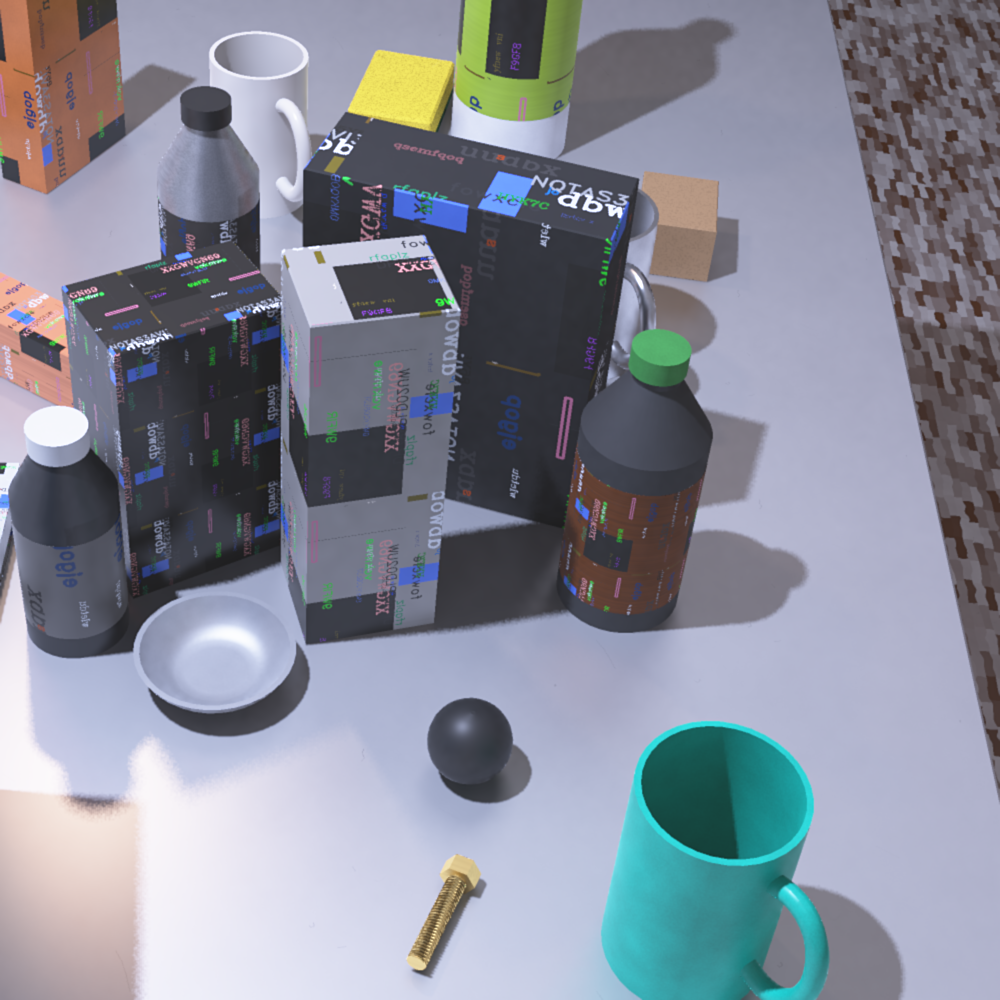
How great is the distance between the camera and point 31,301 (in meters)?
1.057

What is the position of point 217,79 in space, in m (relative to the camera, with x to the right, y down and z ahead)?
(-0.190, -0.282, 1.164)

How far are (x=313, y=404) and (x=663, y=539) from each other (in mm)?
208

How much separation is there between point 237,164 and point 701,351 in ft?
1.079

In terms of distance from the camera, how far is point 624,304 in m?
1.084

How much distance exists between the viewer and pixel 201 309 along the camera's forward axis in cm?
86.3

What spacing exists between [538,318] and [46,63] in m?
0.454

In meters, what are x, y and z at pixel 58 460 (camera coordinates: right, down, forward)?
(-0.212, -0.019, 0.831)

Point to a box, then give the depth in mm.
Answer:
(683,224), 1186 mm

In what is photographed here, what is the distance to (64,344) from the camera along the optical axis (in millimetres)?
1029

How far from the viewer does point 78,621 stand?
2.919 feet

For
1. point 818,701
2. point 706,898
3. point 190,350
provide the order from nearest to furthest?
point 706,898 → point 190,350 → point 818,701

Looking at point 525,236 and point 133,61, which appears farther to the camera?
point 133,61

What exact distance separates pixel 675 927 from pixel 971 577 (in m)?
1.537

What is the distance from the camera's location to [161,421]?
0.873 meters

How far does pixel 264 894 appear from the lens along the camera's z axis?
0.811 meters

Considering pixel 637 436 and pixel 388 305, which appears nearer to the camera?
pixel 388 305

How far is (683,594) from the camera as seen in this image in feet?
3.220
